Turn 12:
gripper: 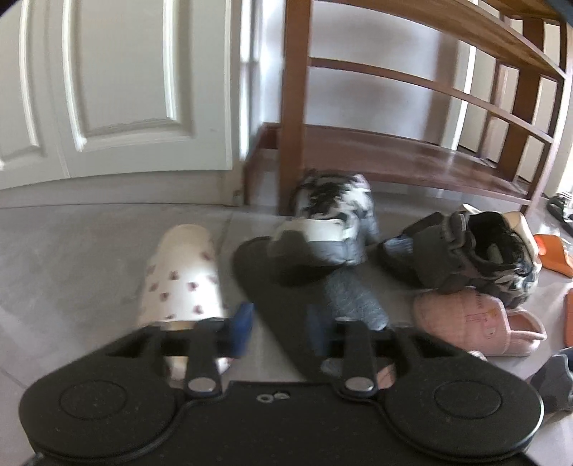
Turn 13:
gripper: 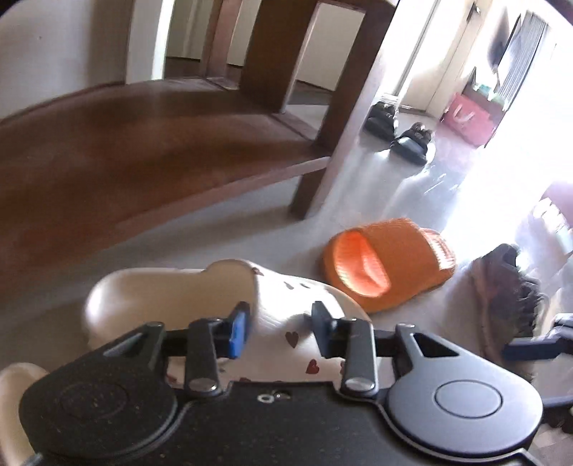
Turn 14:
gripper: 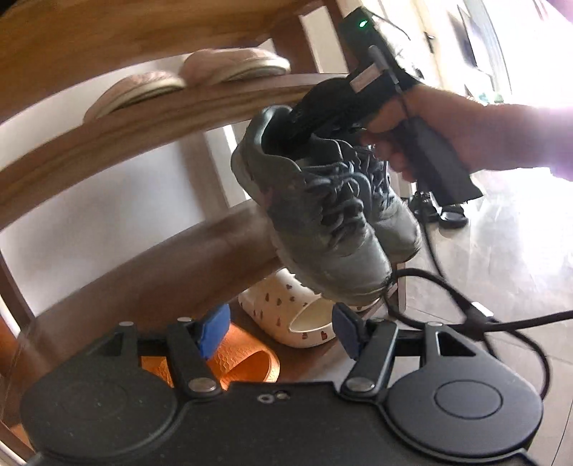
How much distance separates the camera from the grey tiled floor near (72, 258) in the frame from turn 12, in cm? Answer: ~36.7 cm.
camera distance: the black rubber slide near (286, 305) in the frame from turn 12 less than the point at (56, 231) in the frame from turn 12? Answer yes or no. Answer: Yes.
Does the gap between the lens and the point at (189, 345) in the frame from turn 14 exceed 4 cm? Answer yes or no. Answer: Yes.
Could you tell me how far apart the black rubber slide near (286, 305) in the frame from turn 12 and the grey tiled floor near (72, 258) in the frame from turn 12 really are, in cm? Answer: ~39.4 cm.
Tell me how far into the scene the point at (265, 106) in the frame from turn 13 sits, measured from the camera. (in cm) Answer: ~30.1 cm.
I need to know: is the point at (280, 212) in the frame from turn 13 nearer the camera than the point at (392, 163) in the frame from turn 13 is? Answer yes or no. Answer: Yes.
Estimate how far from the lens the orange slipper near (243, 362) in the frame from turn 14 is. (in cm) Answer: ~35.5 cm.
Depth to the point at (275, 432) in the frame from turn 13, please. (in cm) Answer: ~4.6 cm.
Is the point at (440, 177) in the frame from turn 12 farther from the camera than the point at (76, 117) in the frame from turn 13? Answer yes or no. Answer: Yes.
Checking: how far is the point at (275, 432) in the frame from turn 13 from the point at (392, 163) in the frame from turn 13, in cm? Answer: ~60.8 cm.
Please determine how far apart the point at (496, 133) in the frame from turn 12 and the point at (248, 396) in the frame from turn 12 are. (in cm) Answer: ~94.6 cm.
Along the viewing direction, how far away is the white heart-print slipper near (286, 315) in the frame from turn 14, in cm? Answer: ~38.9 cm.
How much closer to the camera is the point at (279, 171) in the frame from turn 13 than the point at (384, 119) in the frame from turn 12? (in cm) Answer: 49.5 cm.
